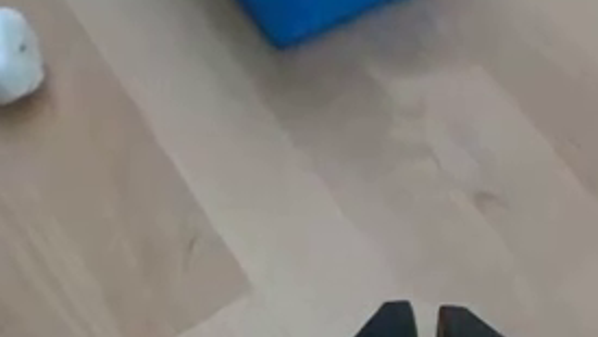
Operator: quick check: the spot at (536, 33) or the spot at (294, 290) closer to cam?
Robot: spot at (294, 290)
Operator: What distance separates the spot at (390, 46) from the camera (metres)? Number only.
Robot: 0.32
Operator: which of the spot at (355, 48) and the spot at (255, 240) does the camera see from farther away
Robot: spot at (355, 48)
Operator: What's the camera depth reading for the spot at (129, 279) (metres)? Number only.
Robot: 0.26
Operator: What's the range from the camera to the spot at (355, 207) (metres)? Number only.
Robot: 0.28
Operator: How far off is the spot at (355, 48) from the spot at (294, 290) (metres)? Number only.
Robot: 0.12
